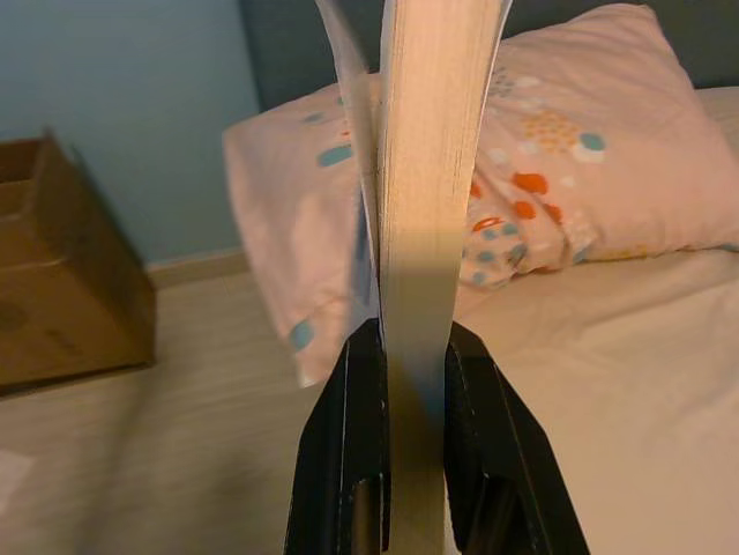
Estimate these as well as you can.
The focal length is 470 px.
A string stretched from the point at column 211, row 527 to the point at column 586, row 434 would measure 65.4 centimeters.
A string stretched from the point at column 133, row 176 to the point at column 667, row 528 would measure 87.1 centimeters.
A string stretched from the point at column 158, row 448 to the point at column 286, row 332 would measure 55.4 centimeters.
Of the point at column 133, row 176 and the point at column 426, row 140, the one nearer the lens is the point at column 426, row 140.
